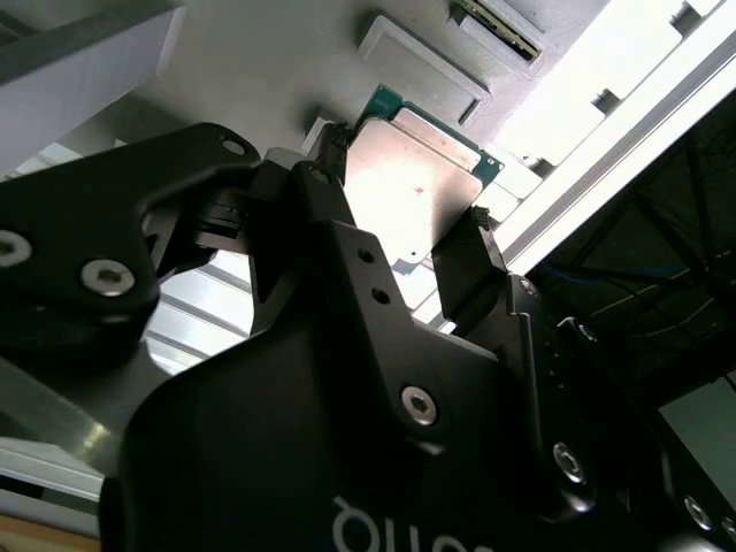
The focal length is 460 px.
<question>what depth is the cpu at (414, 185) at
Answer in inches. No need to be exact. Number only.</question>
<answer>6</answer>
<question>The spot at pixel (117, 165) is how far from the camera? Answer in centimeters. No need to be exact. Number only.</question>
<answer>8</answer>
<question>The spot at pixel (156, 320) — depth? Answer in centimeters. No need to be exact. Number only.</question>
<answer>31</answer>
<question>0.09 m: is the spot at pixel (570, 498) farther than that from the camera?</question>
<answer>nope</answer>
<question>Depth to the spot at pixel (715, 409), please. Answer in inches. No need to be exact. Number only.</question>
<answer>40</answer>
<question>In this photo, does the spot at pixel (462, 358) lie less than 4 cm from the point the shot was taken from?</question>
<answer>nope</answer>
